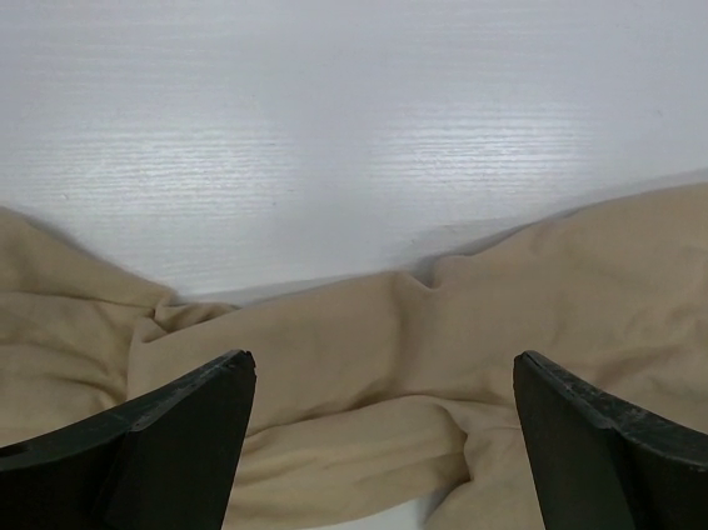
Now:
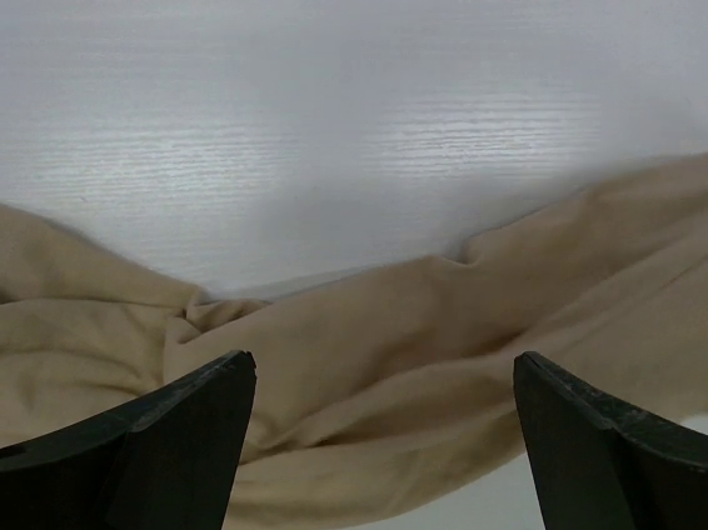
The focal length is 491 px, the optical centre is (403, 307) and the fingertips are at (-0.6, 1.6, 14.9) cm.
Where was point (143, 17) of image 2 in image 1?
[130, 22]
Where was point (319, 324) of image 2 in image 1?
[286, 332]
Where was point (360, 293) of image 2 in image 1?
[328, 302]
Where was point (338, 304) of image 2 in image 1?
[305, 312]
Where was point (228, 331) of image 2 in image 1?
[194, 333]
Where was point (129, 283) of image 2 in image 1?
[102, 281]
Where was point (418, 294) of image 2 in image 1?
[385, 310]
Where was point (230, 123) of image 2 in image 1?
[209, 126]
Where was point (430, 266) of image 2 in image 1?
[397, 284]
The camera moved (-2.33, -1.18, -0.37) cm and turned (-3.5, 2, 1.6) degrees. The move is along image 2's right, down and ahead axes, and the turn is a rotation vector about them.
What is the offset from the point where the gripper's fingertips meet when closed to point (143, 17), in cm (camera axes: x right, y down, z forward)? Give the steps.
In image 1: (130, 22)
Lens distortion: small
Without the rotation = (130, 22) rotated by (3.5, -2, -1.6) degrees = (87, -18)
Parallax in x = 87 - 143 = -56 px
Pixels from centre = 87 - 403 = -316 px
Depth = (focal length * move right - pixels from centre * move ahead) / parallax = (491 * (-2.33) - (-316) * (-0.37)) / (-56) = (-1144.03 - 116.92) / (-56) = -1260.95 / (-56) = 22.5 cm
Right of the camera: about -12.1 cm
Down from the camera: about -13.5 cm
Offset = (right, down, depth) - fingertips = (-12.1, -13.5, 22.5) - (-0.6, 1.6, 14.9) = (-11.5, -15.1, 7.6) cm
Is that point where the fingertips would close? no
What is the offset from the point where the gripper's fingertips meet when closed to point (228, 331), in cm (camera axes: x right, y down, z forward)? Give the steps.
In image 1: (194, 333)
Lens distortion: small
Without the rotation = (194, 333) rotated by (3.5, -2, -1.6) degrees = (174, 309)
Parallax in x = 174 - 228 = -54 px
Pixels from centre = 174 - 403 = -229 px
Depth = (focal length * move right - pixels from centre * move ahead) / parallax = (491 * (-2.33) - (-229) * (-0.37)) / (-54) = (-1144.03 - 84.73) / (-54) = -1228.76 / (-54) = 22.8 cm
Right of the camera = (x - centre x) * depth / focal length = (228 - 403) * 22.8 / 491 = -8.1 cm
Down from the camera = (y - centre y) * depth / focal length = (331 - 307) * 22.8 / 491 = 1.1 cm
Offset = (right, down, depth) - fingertips = (-8.1, 1.1, 22.8) - (-0.6, 1.6, 14.9) = (-7.5, -0.5, 7.9) cm
Is that point where the fingertips would close? no
